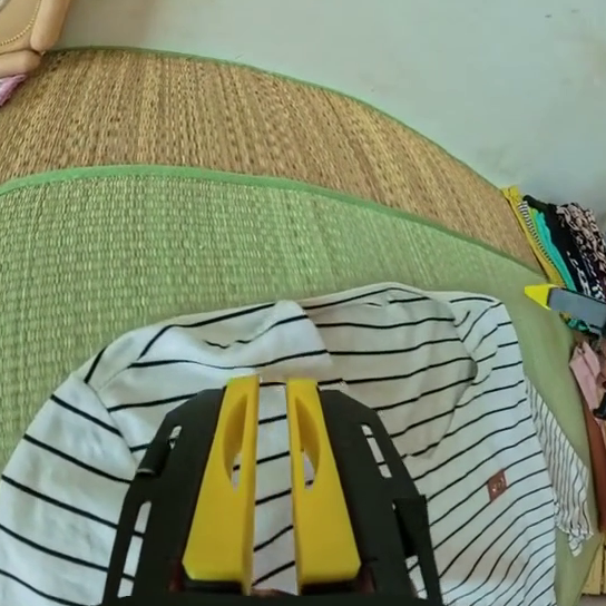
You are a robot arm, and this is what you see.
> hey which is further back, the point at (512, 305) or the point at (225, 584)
point at (512, 305)
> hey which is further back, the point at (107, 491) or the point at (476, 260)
point at (476, 260)
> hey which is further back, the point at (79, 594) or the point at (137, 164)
point at (137, 164)
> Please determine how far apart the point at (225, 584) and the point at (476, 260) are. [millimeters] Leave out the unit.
502
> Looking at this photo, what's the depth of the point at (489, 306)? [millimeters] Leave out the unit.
372
